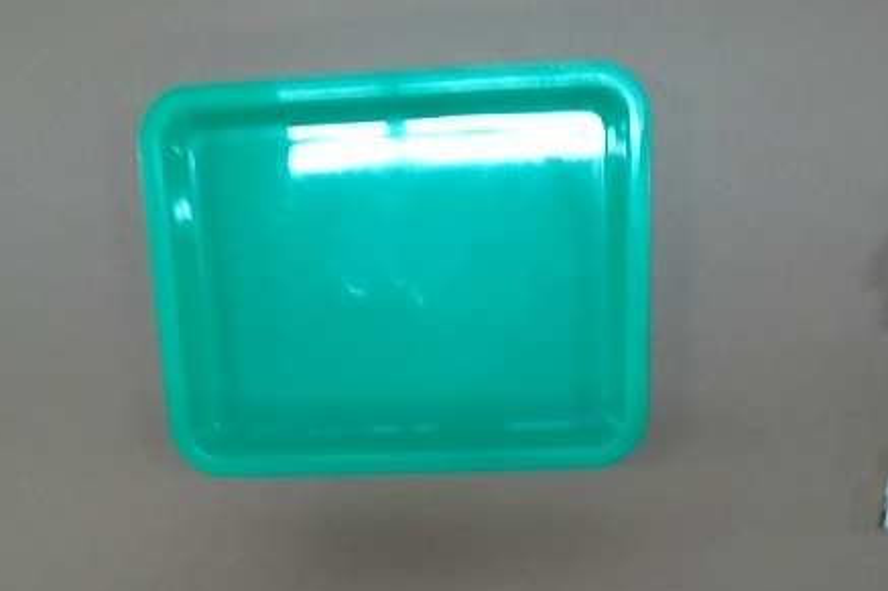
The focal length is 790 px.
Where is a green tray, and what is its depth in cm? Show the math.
Location: (403, 258)
Edges: (154, 282), (648, 262)
Span in the image = √((648 − 154)² + (282 − 262)²) = 494 px
True span ≈ 33.1 cm
Depth = focal length × true span ÷ span in the image = 790 × 33.1 ÷ 494 = 52.9 cm
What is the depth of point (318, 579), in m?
0.607
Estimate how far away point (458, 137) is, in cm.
53.3
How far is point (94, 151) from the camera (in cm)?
55.3
